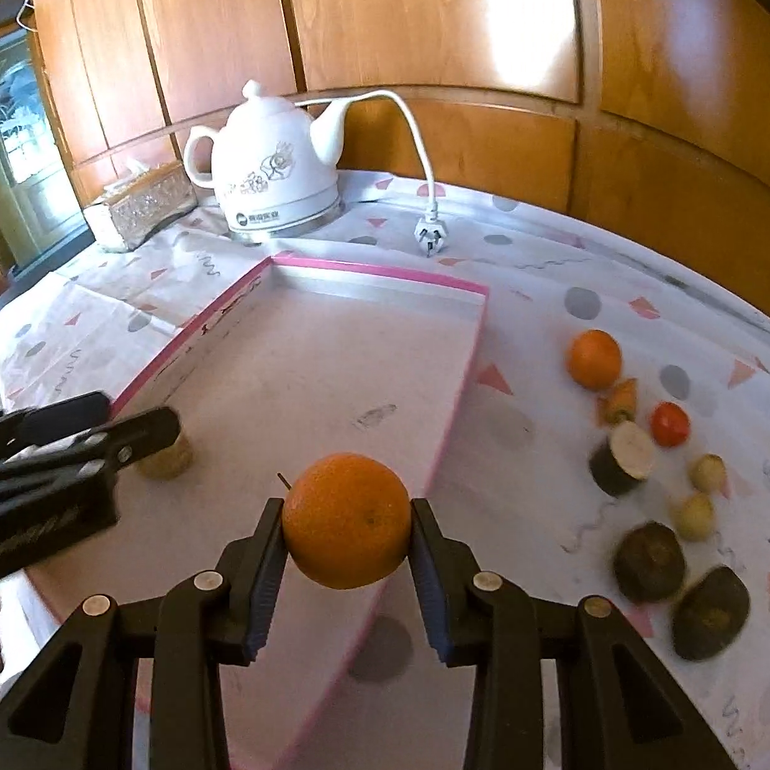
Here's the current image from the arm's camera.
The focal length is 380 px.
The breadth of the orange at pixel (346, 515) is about 36 mm.
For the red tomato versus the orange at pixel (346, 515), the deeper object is the red tomato.
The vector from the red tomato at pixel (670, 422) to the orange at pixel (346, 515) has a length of 217 mm.
